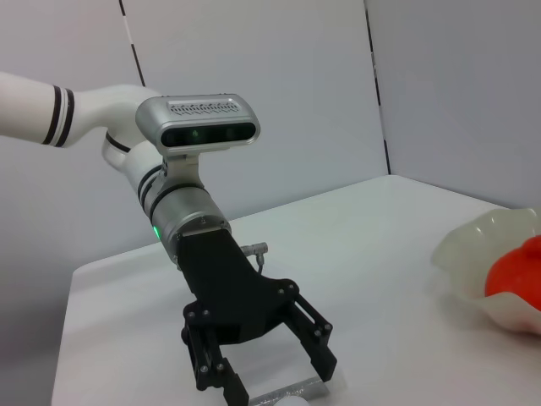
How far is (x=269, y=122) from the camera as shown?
912 mm

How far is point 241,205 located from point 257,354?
0.470 meters

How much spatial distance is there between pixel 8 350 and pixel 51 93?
558mm

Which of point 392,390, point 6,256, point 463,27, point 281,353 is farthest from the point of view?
point 6,256

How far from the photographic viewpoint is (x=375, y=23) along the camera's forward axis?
0.897 meters

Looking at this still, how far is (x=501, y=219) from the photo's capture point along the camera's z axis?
21.13 inches

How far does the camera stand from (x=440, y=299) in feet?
1.706

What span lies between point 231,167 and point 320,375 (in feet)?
1.842

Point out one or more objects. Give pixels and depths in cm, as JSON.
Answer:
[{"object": "fruit plate", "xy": [481, 254], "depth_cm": 51.8}, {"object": "orange", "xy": [516, 271], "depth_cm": 43.4}]

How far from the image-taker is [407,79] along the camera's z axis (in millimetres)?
854

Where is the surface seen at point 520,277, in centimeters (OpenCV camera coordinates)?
(20.2, 6.0, 42.8)

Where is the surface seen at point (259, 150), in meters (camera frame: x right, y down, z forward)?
(-0.031, -0.096, 0.921)

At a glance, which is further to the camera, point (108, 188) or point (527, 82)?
point (108, 188)

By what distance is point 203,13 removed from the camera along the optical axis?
2.748 feet

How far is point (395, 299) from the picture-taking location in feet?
1.766

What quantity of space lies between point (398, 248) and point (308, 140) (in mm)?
345

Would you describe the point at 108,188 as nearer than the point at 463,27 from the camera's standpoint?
No

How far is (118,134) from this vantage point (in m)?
0.534
